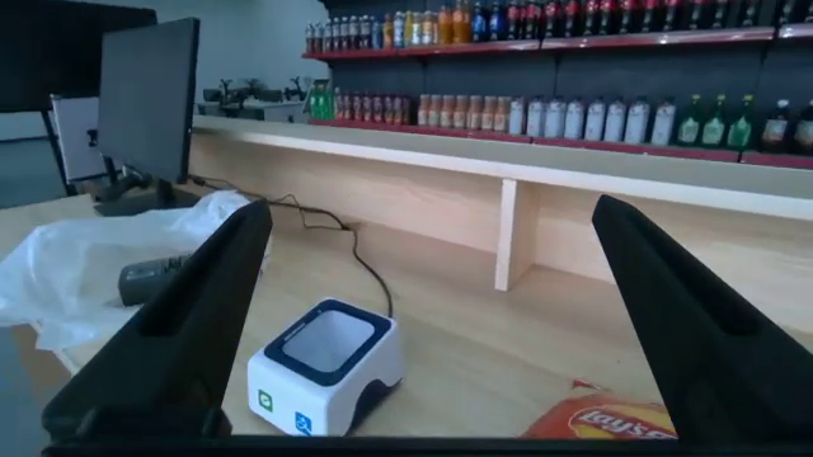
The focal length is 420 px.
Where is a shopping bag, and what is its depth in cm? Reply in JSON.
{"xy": [76, 273], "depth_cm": 53.4}
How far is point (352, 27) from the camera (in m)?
2.40
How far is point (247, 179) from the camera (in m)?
1.03
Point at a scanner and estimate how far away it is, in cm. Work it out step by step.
Position in the image: (324, 381)
Edges: (267, 421), (395, 318)
Size in pixels = √((395 − 267)² + (421 − 318)²) = 164 px
Actual size ≈ 13.9 cm
Distance = focal length × actual size ÷ size in pixels = 420 × 13.9 ÷ 164 = 35.6 cm
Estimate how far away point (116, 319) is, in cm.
51.2
